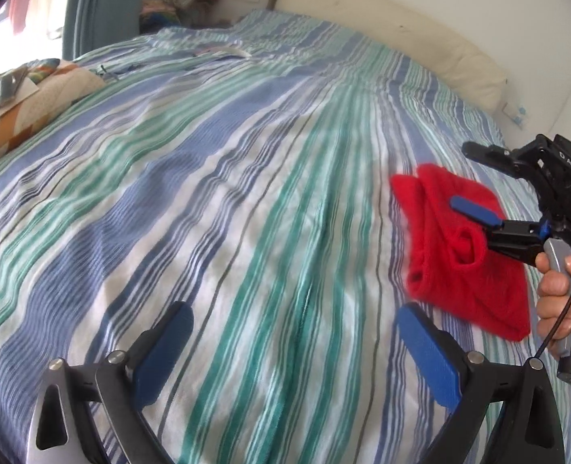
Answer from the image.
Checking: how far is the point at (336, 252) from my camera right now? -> 8.8 inches
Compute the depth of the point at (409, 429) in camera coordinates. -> 5.1 inches
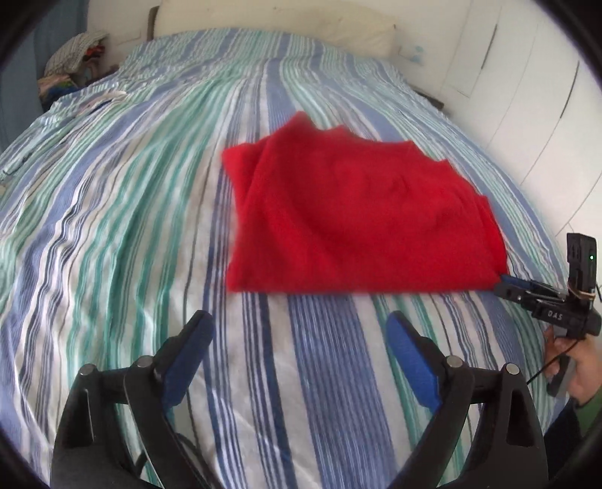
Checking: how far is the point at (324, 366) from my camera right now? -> 6.0 inches
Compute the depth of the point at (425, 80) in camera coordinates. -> 53.6 inches
